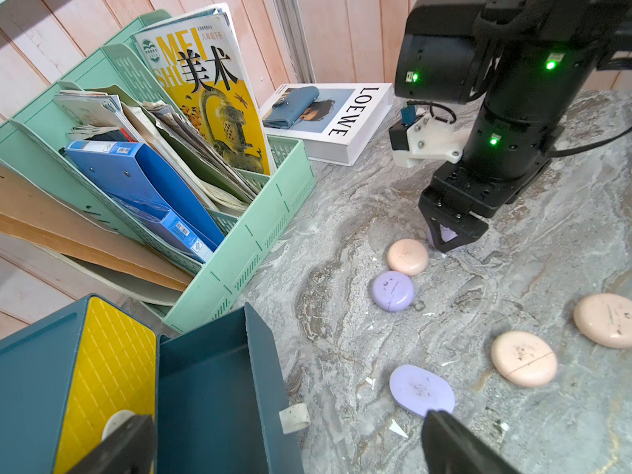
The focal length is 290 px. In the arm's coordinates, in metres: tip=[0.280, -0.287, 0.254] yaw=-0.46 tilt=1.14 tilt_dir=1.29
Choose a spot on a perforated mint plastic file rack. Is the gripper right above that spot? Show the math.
Perforated mint plastic file rack: pixel (217, 283)
Spot straight below the gripper: (374, 463)
Offset right in the picture ≈ -0.173 m
Offset up in the picture ≈ 0.196 m
Picture right, in the arm's axes = (cos(yaw), sin(yaw)) = (cos(-0.46), sin(-0.46)) = (0.896, -0.444)
Picture up, in the arm's axes = (-sin(yaw), cos(yaw)) = (0.444, 0.896)
Move = offset right · picture right + offset up · picture up = -0.173 · (0.896, -0.444) + 0.196 · (0.444, 0.896) = (-0.068, 0.252) m
New position = tip + move = (0.280, -0.287) + (-0.068, 0.252) = (0.212, -0.035) m
Length of the move = √((-0.068)² + 0.252²) = 0.261 m
Lined up (within 0.02 m)? 0.261 ≥ 0.02, so no
